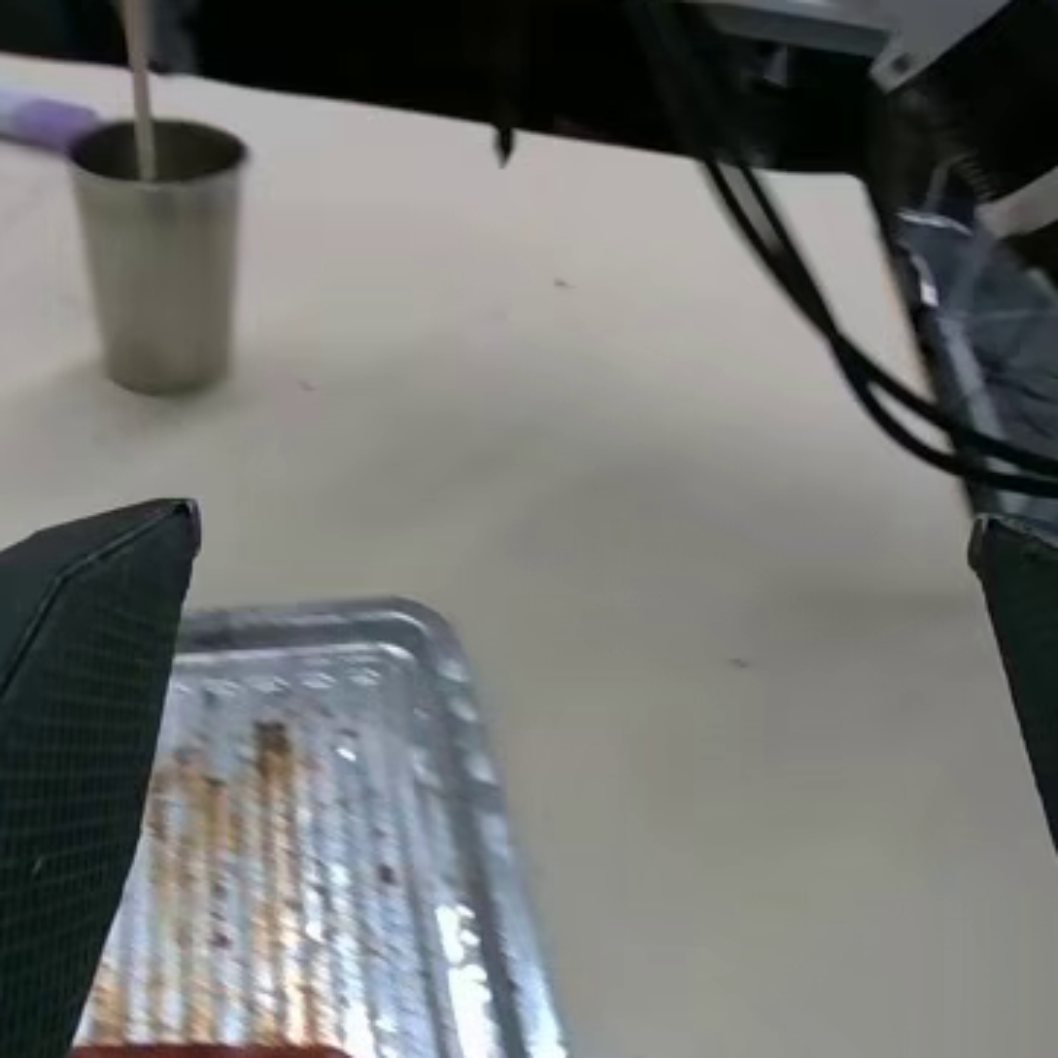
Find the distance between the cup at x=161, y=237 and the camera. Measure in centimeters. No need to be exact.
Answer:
38 cm.
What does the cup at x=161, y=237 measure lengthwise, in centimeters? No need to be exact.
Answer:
10 cm.
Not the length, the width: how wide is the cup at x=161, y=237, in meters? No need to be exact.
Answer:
0.05 m.
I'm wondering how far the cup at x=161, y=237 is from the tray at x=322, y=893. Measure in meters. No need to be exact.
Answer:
0.22 m.
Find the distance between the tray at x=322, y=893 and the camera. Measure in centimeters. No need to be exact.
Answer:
26 cm.
